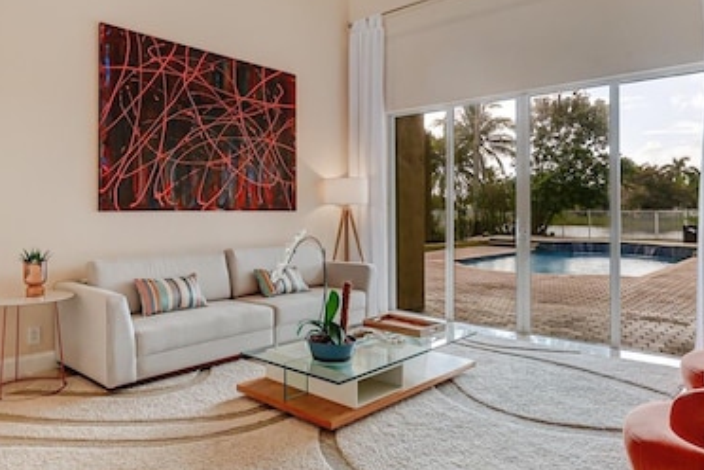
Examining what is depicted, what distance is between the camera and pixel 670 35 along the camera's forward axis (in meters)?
4.53

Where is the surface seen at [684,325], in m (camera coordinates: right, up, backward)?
(2.76, -0.75, -4.79)

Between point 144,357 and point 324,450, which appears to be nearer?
point 324,450

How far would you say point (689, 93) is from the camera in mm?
4628

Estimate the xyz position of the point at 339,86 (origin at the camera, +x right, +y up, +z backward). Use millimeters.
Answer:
(-176, 1808, -6432)

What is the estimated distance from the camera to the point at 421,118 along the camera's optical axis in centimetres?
622

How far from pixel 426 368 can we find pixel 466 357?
0.77 m

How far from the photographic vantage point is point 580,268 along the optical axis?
16.9 ft

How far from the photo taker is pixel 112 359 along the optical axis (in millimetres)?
3307

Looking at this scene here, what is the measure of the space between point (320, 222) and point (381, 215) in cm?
71

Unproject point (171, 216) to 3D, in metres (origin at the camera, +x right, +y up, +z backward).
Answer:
(-1.66, 0.16, -4.68)

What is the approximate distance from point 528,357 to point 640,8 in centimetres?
304

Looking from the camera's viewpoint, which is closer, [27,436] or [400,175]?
[27,436]

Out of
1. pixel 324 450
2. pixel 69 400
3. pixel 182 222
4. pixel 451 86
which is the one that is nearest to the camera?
pixel 324 450

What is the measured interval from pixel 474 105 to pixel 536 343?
8.19ft

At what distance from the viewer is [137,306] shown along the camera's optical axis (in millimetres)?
3943

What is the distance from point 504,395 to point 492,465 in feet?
3.27

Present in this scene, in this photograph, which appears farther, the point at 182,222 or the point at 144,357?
the point at 182,222

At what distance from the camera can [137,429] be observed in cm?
284

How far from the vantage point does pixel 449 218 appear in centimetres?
591

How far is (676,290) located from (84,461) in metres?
4.73

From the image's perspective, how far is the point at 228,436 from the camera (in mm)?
2780

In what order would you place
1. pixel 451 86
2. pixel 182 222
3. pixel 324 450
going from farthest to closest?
pixel 451 86 → pixel 182 222 → pixel 324 450
